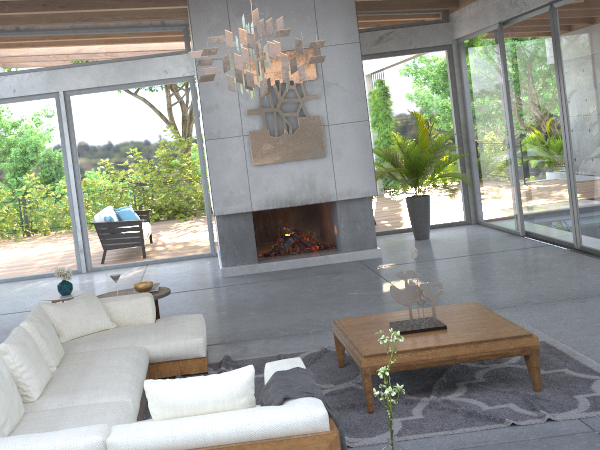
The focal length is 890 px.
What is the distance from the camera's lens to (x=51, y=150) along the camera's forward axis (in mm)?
12695

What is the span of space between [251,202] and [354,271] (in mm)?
1578

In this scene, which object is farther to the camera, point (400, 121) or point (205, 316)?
point (400, 121)

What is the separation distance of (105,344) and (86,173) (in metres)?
6.73

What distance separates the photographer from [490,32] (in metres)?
11.7

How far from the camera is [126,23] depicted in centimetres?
1266

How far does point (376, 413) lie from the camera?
17.3 feet

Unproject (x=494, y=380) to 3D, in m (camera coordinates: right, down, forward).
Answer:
(1.20, 0.96, 5.68)

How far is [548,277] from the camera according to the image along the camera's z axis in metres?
8.81

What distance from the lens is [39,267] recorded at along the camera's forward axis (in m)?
12.8

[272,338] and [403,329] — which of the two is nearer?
[403,329]

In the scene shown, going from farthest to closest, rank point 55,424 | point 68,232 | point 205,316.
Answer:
point 68,232
point 205,316
point 55,424

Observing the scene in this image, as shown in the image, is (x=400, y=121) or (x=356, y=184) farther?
(x=400, y=121)

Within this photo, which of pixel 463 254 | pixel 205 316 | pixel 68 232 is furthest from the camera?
pixel 68 232

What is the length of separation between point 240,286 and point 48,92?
4.61 metres

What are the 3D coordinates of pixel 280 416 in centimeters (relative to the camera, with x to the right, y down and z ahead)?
(-9, 81, 380)

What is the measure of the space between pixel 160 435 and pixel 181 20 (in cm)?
987

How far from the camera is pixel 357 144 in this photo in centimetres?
1104

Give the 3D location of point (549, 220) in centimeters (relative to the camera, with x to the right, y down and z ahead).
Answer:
(297, -6, 1092)

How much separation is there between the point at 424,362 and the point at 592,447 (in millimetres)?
1074

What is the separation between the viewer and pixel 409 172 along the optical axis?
12.3 meters

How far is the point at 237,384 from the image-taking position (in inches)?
155

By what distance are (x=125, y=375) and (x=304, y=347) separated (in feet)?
6.18
